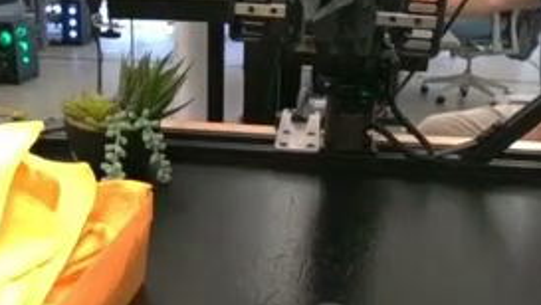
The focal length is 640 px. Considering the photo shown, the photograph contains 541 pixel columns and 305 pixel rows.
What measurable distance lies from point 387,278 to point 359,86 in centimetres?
28.8

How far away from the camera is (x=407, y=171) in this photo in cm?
72.3

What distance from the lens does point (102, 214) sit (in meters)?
0.45

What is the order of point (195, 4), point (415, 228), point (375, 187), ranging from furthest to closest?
point (195, 4), point (375, 187), point (415, 228)

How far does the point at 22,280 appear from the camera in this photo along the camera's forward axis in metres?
0.36

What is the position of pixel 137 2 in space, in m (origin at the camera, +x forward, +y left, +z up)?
(1.373, 0.280, 0.310)

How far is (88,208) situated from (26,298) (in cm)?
8.2

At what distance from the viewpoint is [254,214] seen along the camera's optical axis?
0.60 metres

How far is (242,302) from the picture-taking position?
0.45 meters

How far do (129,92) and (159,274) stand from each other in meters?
0.25

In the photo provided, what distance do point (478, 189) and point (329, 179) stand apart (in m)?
0.16

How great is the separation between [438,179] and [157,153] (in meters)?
0.31

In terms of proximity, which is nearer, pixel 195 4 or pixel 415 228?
pixel 415 228

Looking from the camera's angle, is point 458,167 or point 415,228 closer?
point 415,228

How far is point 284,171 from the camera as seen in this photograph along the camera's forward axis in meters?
0.72

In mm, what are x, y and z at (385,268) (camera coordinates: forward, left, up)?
(506, -91, -92)

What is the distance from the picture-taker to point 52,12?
5506mm

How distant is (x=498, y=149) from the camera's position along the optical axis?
72.2cm

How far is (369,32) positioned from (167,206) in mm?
242

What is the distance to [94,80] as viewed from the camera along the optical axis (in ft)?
15.81

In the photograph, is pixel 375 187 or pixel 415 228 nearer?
pixel 415 228

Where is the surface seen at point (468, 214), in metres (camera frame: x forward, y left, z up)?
(0.618, -0.188, -0.061)

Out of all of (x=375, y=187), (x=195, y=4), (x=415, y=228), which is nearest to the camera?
(x=415, y=228)
